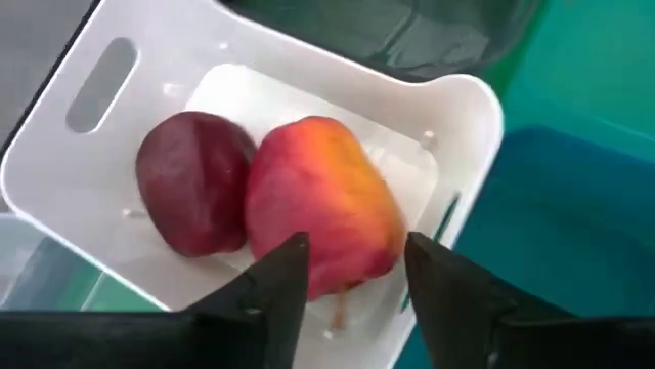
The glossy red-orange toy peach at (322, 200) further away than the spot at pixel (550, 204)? nope
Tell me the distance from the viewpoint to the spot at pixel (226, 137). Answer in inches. 6.7
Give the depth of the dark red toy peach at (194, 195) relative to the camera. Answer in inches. 6.3
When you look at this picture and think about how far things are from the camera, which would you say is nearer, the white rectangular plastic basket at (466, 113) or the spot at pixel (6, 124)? white rectangular plastic basket at (466, 113)
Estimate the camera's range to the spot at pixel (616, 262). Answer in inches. 7.1
